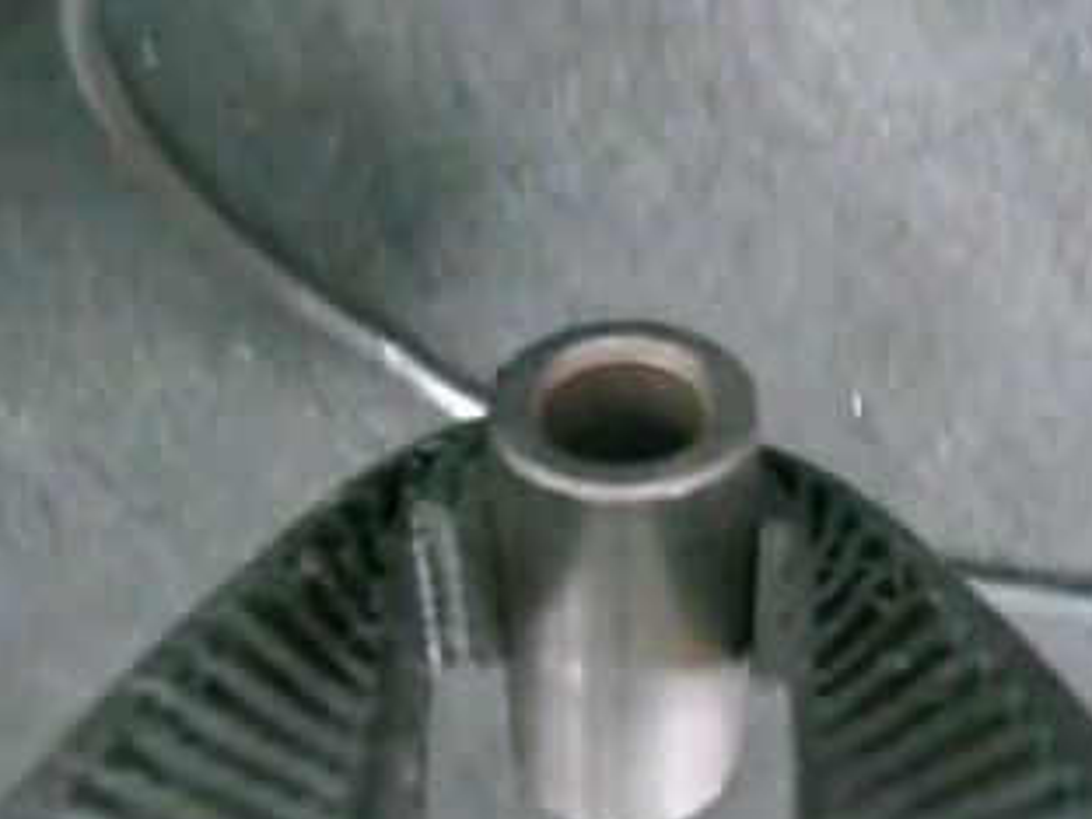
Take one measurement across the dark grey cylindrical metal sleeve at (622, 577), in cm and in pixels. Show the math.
Physical span ≈ 1.9 cm
Endpoints: (498, 577), (754, 577)
Span in pixels = 754 - 498 = 256 px
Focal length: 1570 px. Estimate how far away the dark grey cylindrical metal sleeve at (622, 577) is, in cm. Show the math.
Distance from the camera = focal length * physical span / span in pixels = 1570 * 1.9 / 256 = 11.7 cm
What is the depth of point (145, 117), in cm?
14.6
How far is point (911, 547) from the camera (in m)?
0.12
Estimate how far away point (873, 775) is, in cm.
9.4
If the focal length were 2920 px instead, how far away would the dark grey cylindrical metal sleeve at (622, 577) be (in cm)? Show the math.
Distance from the camera = focal length * physical span / span in pixels = 2920 * 1.9 / 256 = 21.7 cm
